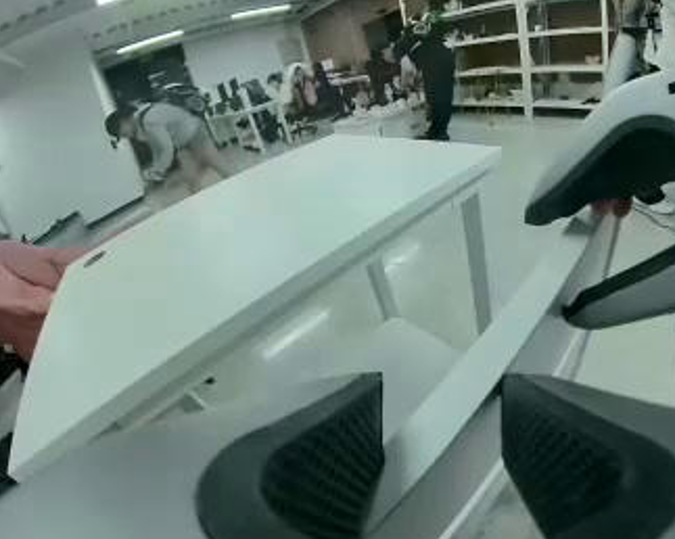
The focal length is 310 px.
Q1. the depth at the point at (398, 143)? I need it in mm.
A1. Approximately 680 mm.

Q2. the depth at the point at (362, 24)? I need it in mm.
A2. Approximately 4884 mm.

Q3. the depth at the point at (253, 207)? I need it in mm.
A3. Approximately 596 mm.

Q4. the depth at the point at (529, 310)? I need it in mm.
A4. Approximately 120 mm.

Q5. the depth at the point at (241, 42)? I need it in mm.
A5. Approximately 5152 mm.

